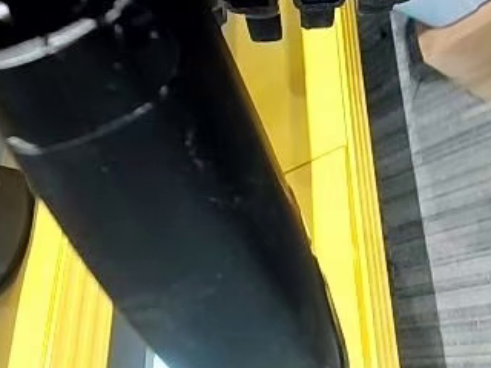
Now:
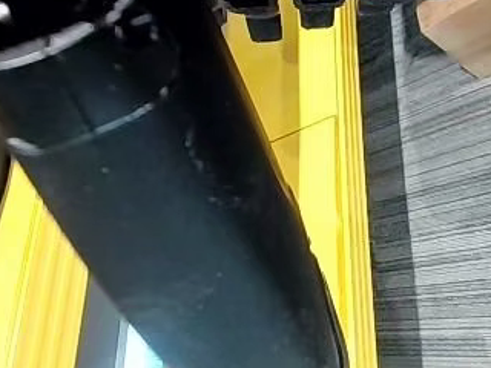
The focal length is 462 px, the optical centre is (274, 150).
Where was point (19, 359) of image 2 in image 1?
out of view
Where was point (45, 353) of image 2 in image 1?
out of view
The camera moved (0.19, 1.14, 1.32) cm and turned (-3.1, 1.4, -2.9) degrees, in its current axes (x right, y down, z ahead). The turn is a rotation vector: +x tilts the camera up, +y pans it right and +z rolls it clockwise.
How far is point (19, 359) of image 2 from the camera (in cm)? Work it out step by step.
In image 1: out of view, so can't triangulate
Depth: about 36.9 cm
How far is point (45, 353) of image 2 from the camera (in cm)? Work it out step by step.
In image 1: out of view, so can't triangulate
Depth: about 38.0 cm
